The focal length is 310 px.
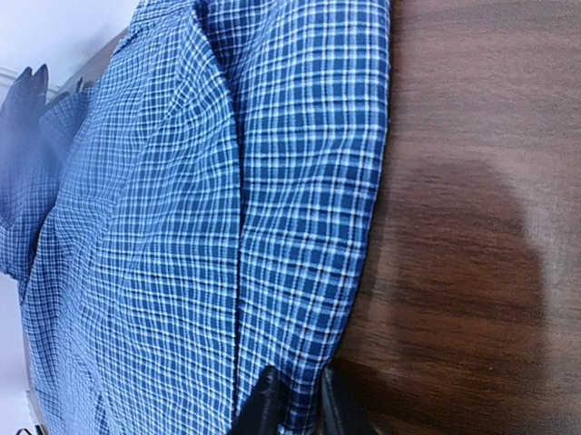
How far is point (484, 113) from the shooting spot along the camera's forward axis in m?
0.08

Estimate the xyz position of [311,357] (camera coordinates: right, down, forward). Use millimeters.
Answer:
(6, 46, 93)

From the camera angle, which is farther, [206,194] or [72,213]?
[72,213]

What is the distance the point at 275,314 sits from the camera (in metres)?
0.10

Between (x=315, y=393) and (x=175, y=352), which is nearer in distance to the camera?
(x=315, y=393)

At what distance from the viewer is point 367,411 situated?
8.6 cm

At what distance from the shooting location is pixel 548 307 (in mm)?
63

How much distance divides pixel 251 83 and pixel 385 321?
0.326 ft

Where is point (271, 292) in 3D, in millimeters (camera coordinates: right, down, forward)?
(-8, 26, 101)

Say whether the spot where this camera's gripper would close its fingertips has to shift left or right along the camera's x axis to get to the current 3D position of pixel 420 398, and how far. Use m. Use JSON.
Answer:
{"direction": "right", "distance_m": 0.037}

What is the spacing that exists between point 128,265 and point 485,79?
0.18 m

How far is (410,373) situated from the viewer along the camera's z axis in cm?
8.1

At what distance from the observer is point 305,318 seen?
0.09 meters

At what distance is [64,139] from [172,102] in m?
0.18

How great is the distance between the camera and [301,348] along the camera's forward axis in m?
0.09

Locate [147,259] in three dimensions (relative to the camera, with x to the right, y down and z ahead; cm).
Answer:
(-7.2, 2.2, 13.9)

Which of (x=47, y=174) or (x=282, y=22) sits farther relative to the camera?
(x=47, y=174)

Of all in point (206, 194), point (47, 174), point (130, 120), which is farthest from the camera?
point (47, 174)

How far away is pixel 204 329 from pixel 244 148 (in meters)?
0.07

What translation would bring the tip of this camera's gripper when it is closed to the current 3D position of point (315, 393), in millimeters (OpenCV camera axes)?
(5, 6, 1)

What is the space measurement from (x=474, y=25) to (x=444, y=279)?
8.7 cm

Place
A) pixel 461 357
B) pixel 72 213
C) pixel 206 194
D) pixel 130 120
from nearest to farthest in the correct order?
pixel 461 357, pixel 206 194, pixel 130 120, pixel 72 213

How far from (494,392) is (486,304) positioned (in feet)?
0.09

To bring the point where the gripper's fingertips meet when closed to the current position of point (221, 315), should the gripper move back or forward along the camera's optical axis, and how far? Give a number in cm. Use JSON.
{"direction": "forward", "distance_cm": 2.1}

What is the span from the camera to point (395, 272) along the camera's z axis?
89mm

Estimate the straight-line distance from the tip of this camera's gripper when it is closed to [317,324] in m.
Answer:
0.02

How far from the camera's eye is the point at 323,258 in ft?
0.31
